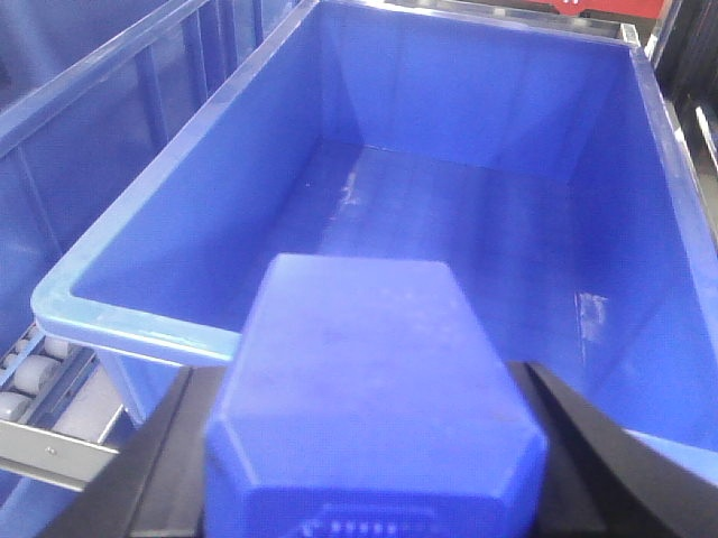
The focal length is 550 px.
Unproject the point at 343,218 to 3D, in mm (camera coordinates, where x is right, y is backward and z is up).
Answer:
(-16, -587, 35)

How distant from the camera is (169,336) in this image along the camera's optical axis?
270mm

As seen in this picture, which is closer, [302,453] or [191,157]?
[302,453]

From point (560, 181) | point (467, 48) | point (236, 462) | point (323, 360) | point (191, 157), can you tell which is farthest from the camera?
point (560, 181)

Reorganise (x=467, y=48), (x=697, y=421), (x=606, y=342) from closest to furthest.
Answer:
(x=697, y=421) < (x=606, y=342) < (x=467, y=48)

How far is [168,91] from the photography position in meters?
0.602

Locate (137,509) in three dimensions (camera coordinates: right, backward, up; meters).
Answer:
(-0.028, -0.070, -0.032)

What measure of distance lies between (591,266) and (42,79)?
0.576 metres

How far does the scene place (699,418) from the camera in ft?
0.920

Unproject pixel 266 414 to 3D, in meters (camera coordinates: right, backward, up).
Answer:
(-0.011, -0.067, -0.020)

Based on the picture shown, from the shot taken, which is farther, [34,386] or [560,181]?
[560,181]

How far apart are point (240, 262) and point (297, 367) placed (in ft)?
1.422

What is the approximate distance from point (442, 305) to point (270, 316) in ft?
0.098

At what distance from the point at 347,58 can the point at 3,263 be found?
403mm

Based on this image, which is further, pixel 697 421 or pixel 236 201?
pixel 236 201

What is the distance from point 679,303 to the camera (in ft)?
1.080

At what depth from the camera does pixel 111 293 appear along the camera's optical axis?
12.71 inches

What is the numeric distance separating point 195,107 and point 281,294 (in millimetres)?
619

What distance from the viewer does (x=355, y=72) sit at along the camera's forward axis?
64.3 cm

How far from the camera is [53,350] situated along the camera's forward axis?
1.553ft

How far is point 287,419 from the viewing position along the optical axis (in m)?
0.066

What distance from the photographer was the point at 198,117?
1.357ft

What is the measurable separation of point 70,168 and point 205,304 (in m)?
0.171
